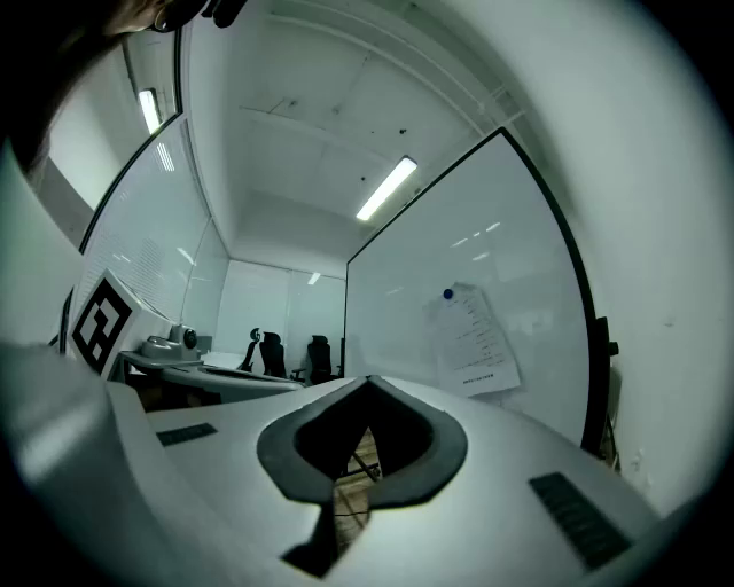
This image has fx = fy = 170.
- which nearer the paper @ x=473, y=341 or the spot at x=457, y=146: The paper @ x=473, y=341
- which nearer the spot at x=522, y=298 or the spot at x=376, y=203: The spot at x=522, y=298
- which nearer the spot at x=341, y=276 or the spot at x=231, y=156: The spot at x=231, y=156
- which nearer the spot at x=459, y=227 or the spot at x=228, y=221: The spot at x=459, y=227
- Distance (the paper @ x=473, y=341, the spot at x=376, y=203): 2.3 m
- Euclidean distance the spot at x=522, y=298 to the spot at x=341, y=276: 3.3 m
